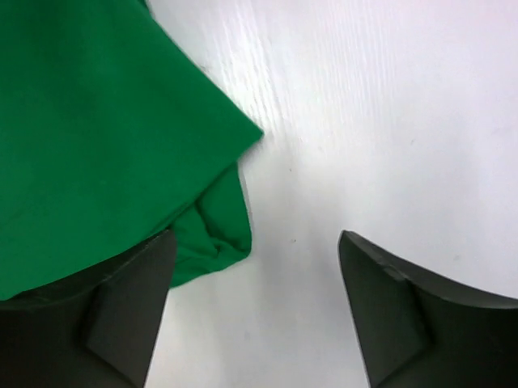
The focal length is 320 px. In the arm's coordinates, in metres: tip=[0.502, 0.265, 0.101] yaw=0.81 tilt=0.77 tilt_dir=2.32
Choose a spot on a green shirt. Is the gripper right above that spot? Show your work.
Green shirt: at (98, 137)
Where the gripper would land: (251, 209)
Error right in the image ≈ -0.106 m
Error up in the image ≈ 0.053 m
Image right, in the arm's axes = (cos(yaw), sin(yaw)) = (cos(0.81), sin(0.81)) = (0.689, 0.724)
Image up, in the arm's axes = (-sin(yaw), cos(yaw)) = (-0.724, 0.689)
Move = error right * image right + error up * image up = -0.106 * (0.689, 0.724) + 0.053 * (-0.724, 0.689) = (-0.111, -0.040) m
Goal = tip + move = (0.502, 0.265) + (-0.111, -0.040) = (0.391, 0.225) m
Distance to move = sqrt((-0.111)^2 + (-0.040)^2) = 0.118 m
Lined up (within 0.02 m)? 0.118 >= 0.02, so no
